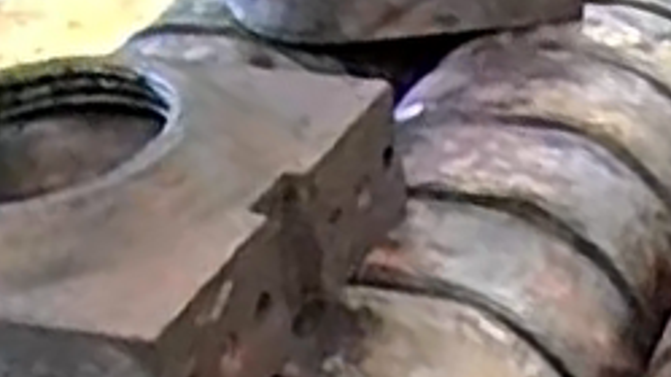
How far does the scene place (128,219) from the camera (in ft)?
3.00

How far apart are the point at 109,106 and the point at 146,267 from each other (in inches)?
10.30

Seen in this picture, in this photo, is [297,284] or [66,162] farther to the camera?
[66,162]

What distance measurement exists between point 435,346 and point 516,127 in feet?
0.81

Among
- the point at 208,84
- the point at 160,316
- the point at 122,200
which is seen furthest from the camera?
the point at 208,84

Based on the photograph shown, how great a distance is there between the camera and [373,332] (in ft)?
3.13

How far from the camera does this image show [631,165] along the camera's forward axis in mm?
1137

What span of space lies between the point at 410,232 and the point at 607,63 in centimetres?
27.2

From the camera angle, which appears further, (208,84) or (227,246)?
(208,84)

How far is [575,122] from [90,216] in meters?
0.40

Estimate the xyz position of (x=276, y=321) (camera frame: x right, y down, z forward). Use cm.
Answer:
(-3.4, 7.7, 94.6)

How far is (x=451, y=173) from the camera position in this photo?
1.10 metres

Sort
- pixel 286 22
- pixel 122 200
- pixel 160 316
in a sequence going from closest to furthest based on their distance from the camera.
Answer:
pixel 160 316 → pixel 122 200 → pixel 286 22

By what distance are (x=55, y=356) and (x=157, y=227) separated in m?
0.10

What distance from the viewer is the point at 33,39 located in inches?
90.15

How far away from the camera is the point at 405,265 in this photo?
1036 millimetres

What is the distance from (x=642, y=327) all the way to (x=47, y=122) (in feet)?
1.38

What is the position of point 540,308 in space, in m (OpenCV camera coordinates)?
(0.127, 0.075, 0.998)

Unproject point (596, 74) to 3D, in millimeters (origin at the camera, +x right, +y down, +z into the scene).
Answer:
(199, -87, 1219)

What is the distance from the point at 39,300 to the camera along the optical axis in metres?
0.86

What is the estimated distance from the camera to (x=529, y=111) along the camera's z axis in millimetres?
1154

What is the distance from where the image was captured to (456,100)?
1.20 metres

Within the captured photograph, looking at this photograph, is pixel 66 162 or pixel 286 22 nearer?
pixel 66 162
